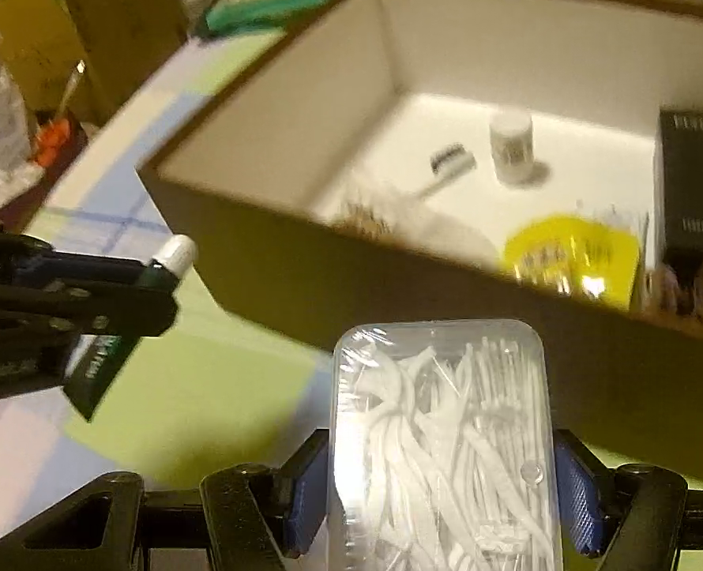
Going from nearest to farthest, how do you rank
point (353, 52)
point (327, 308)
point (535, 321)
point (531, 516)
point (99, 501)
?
point (99, 501) → point (531, 516) → point (535, 321) → point (327, 308) → point (353, 52)

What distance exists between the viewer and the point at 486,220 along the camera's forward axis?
1.200 feet

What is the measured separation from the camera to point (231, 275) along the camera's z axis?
316 mm

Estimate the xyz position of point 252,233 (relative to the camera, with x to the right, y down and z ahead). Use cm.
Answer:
(-4.5, -2.4, 26.5)

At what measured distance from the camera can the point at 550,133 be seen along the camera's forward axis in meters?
0.405

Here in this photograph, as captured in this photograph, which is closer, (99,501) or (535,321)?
(99,501)

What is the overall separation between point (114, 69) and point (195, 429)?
42.96 inches

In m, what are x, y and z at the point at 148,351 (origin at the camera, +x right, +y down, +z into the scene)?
(-0.133, 0.041, 0.367)

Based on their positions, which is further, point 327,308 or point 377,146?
point 377,146

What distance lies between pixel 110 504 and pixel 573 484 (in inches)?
3.24

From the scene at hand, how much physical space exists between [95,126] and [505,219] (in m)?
1.085

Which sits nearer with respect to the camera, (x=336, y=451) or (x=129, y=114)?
(x=336, y=451)

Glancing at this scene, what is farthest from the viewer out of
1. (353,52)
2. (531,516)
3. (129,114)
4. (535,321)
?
(129,114)

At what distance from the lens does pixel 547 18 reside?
35.2cm

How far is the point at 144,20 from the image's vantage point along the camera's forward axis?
1224mm

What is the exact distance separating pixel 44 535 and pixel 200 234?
23.8 centimetres

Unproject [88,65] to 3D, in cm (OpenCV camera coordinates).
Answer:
(-56.3, -45.3, 108.7)

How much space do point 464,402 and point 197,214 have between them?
0.648 ft

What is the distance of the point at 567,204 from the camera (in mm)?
358

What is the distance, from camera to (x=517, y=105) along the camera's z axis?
0.425m

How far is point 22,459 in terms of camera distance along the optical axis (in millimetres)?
332

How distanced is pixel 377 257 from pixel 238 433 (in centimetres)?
14.8

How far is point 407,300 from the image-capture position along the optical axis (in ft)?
0.783
